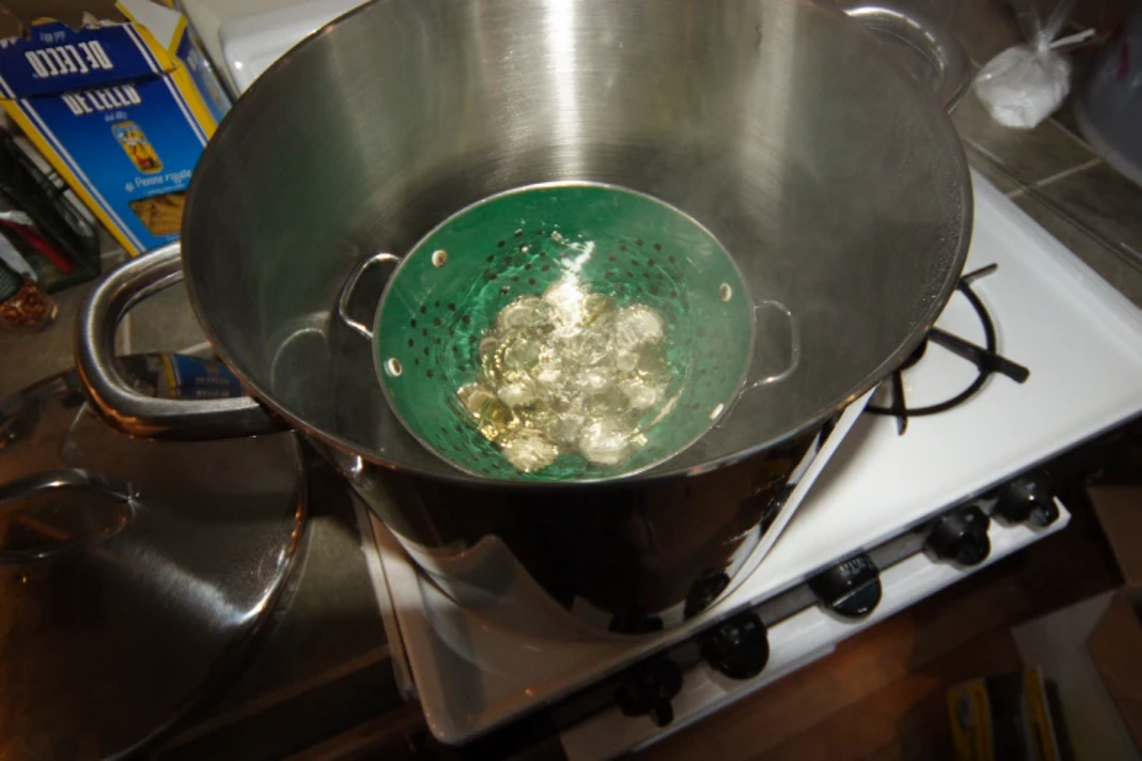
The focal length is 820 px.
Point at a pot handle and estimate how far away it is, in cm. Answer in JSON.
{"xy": [121, 392], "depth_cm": 36.7}
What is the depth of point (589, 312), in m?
0.623
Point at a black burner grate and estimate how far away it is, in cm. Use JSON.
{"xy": [958, 349], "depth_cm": 57.3}
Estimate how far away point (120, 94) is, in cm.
57.9
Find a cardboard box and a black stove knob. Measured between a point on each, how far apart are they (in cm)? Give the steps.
Cardboard box: at (1002, 719), depth ~ 75.8 cm
Black stove knob: at (849, 586), depth ~ 52.2 cm
Difference across the image ~ 28.7 cm
Depth difference = 75.8 - 52.2 = 23.6 cm
Distance = sqrt(difference across the image**2 + depth difference**2) = sqrt(28.7**2 + 23.6**2) = 37.2 cm
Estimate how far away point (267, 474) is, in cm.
54.6
